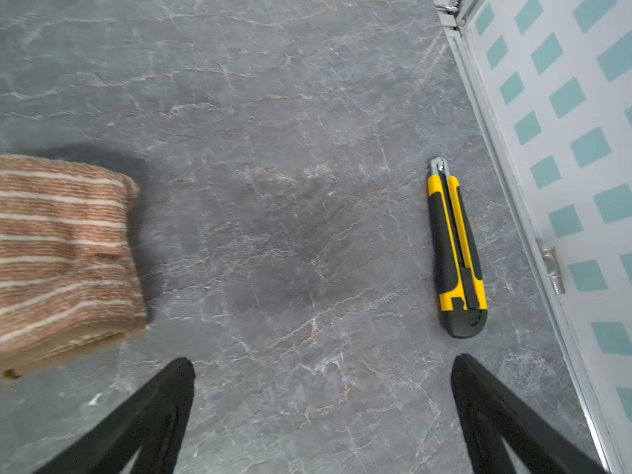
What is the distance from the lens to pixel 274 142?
255mm

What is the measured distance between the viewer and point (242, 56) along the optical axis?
10.95 inches

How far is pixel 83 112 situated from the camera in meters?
0.230

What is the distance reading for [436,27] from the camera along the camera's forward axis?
1.155 feet

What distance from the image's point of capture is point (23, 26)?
0.794 feet

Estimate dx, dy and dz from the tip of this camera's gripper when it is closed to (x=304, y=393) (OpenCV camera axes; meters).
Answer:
(-0.011, 0.059, 0.103)

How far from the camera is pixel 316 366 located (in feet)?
0.674

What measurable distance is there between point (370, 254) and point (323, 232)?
0.047m

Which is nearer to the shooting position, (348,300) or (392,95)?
(348,300)

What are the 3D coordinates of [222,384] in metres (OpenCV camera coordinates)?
(-0.066, 0.097, 0.192)

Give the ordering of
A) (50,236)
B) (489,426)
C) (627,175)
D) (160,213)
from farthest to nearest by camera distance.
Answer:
(627,175) → (160,213) → (50,236) → (489,426)

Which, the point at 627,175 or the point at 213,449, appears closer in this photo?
the point at 213,449

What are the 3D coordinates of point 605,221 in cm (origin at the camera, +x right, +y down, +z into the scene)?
(29.9, -1.5, 26.8)

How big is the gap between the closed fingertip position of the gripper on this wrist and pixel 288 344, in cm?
11.6

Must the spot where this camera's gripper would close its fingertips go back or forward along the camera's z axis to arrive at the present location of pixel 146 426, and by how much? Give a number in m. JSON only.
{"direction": "back", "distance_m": 0.021}

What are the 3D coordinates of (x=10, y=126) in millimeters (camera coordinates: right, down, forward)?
(-245, -83, 216)

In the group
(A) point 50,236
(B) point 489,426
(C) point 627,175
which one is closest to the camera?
(B) point 489,426

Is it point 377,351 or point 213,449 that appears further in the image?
point 377,351

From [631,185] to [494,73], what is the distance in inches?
8.72

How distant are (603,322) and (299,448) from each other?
331 millimetres

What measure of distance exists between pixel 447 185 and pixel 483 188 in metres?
0.055

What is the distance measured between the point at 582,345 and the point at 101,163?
51.0 centimetres

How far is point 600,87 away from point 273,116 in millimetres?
336

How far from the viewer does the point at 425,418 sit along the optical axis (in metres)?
0.209

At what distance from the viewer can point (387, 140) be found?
280 millimetres

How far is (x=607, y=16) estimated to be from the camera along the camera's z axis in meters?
0.252

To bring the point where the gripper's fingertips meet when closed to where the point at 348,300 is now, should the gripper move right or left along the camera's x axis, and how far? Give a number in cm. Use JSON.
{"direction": "right", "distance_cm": 2.5}
